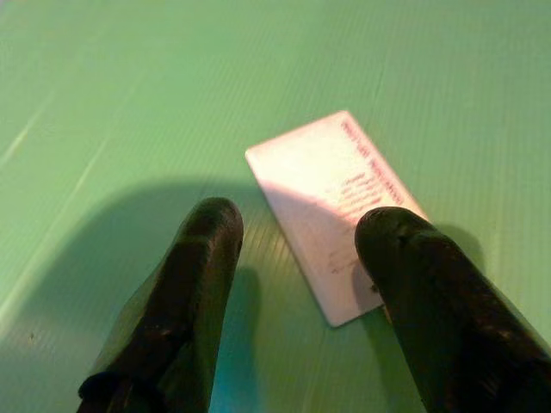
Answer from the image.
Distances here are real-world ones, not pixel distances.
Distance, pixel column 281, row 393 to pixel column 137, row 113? Approximately 129 mm.
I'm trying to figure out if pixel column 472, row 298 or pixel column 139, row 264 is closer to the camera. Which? Pixel column 472, row 298 is closest.
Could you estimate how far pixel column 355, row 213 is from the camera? That's 120 mm.
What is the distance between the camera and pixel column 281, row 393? It's roughly 100 mm from the lens.
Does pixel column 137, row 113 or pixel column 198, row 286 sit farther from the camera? Pixel column 137, row 113 is more distant.
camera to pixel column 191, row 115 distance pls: 154 mm, roughly.
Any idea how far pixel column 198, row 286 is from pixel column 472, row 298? Somewhere around 50 mm.
